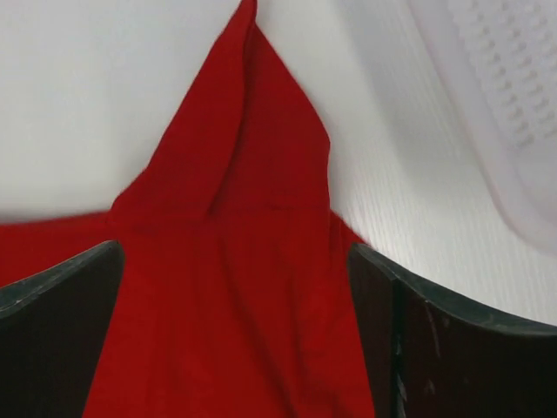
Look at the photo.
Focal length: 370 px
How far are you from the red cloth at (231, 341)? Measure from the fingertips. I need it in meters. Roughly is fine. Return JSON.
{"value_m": 0.15}
